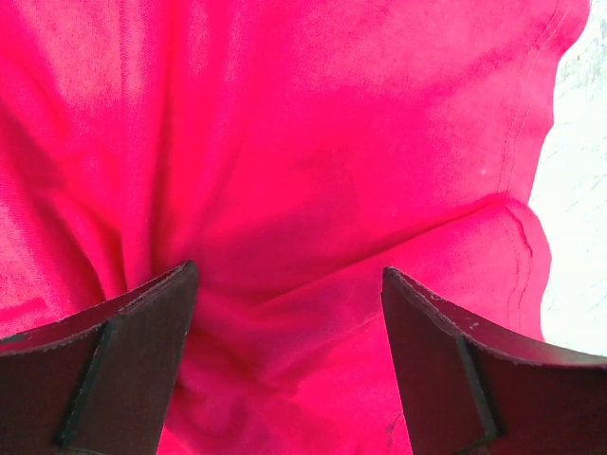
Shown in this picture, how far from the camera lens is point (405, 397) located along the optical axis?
0.12 m

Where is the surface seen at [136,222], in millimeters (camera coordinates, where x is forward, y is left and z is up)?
(137, 62, 3)

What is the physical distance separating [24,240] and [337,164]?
0.12m

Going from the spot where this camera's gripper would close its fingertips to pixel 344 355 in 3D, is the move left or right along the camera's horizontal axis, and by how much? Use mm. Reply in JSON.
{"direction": "right", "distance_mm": 26}

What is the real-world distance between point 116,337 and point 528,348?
89 mm

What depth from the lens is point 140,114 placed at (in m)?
0.13

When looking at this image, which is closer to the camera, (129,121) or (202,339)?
(129,121)

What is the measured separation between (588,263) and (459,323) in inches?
8.47

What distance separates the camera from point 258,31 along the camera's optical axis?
14.5cm

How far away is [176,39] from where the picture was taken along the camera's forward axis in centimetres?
13.6

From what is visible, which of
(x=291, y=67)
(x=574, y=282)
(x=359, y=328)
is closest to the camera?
(x=291, y=67)

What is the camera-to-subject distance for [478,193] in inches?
7.41

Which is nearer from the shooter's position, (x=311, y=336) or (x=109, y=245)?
(x=109, y=245)

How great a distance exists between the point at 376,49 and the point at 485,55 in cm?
6.2

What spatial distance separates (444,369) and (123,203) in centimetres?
11.8

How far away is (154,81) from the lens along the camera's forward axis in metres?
0.13

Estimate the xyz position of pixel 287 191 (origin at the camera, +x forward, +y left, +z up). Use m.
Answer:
(0.157, 0.006, 0.016)

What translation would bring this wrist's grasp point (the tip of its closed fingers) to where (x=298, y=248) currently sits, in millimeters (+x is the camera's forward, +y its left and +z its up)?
(11, -4, 10)

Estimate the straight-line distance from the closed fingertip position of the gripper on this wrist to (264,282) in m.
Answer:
0.02

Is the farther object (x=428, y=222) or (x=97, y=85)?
(x=428, y=222)

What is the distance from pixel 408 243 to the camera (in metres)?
0.18

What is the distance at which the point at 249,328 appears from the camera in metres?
0.16

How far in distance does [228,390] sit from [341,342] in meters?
0.06

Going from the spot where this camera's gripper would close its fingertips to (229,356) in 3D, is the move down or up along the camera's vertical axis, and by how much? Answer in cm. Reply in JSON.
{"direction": "down", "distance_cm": 3.7}

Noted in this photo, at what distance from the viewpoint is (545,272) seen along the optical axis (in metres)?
0.21

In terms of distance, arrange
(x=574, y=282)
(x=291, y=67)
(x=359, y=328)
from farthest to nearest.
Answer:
(x=574, y=282) → (x=359, y=328) → (x=291, y=67)

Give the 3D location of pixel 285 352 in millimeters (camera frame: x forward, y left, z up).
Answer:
(161, 7, -53)
